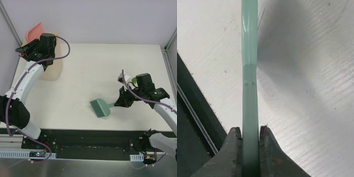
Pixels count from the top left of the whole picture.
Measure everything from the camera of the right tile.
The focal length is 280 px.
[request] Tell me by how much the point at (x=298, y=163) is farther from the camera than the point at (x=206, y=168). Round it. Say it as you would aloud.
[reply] Eight inches
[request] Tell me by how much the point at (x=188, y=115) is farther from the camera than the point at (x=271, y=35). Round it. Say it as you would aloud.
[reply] Two inches
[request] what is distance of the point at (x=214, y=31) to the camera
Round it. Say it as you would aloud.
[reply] Thirteen inches
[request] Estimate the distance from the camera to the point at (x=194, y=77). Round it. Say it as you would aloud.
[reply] Thirteen inches
